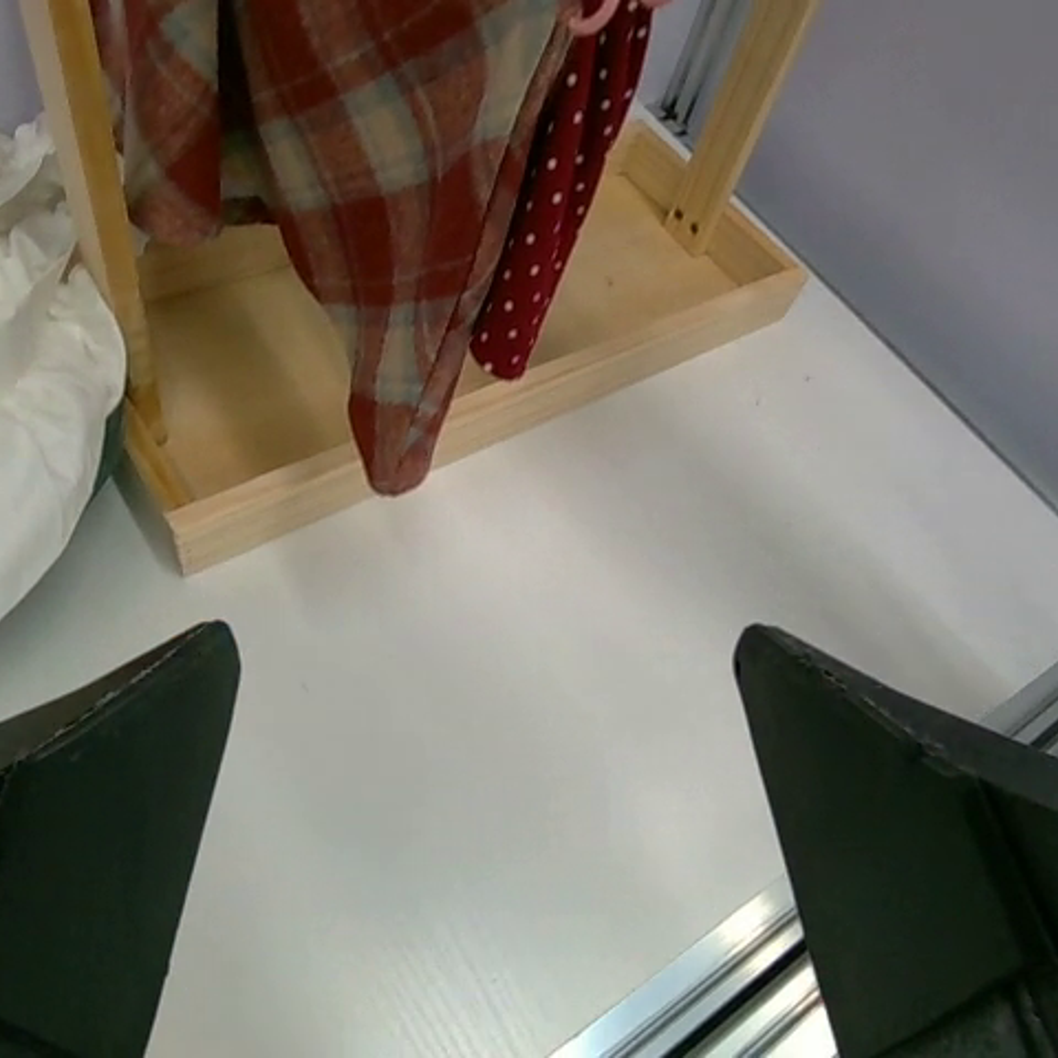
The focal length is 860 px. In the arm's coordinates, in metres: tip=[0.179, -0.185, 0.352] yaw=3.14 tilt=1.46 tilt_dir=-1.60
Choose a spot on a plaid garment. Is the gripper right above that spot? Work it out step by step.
Plaid garment: pixel (397, 109)
Going straight down, the gripper lands at: (358, 951)
Gap right in the image: about -0.031 m (measured in the arm's xy plane; from this camera angle, the point appears right of the landing spot)
Gap up in the image: about 0.259 m
Image right, in the arm's axes = (cos(yaw), sin(yaw)) = (cos(3.14), sin(3.14)) = (-1.000, 0.002)
Image up, in the arm's axes = (-sin(yaw), cos(yaw)) = (-0.002, -1.000)
Move = gap right * image right + gap up * image up = -0.031 * (-1.000, 0.002) + 0.259 * (-0.002, -1.000) = (0.030, -0.259) m
New position = tip + move = (0.179, -0.185) + (0.030, -0.259) = (0.209, -0.444) m
Distance to move = sqrt(0.030^2 + (-0.259)^2) = 0.261 m
Lined up (within 0.02 m)? 0.261 >= 0.02, so no
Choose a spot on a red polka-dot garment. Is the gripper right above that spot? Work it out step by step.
Red polka-dot garment: pixel (583, 120)
Going straight down, the gripper lands at: (358, 951)
Gap right in the image: about 0.037 m
Gap up in the image: about 0.238 m
Image right, in the arm's axes = (cos(yaw), sin(yaw)) = (cos(3.14), sin(3.14)) = (-1.000, 0.002)
Image up, in the arm's axes = (-sin(yaw), cos(yaw)) = (-0.002, -1.000)
Move = gap right * image right + gap up * image up = 0.037 * (-1.000, 0.002) + 0.238 * (-0.002, -1.000) = (-0.037, -0.238) m
New position = tip + move = (0.179, -0.185) + (-0.037, -0.238) = (0.142, -0.423) m
Distance to move = sqrt((-0.037)^2 + (-0.238)^2) = 0.241 m
Lined up (within 0.02 m)? 0.241 >= 0.02, so no
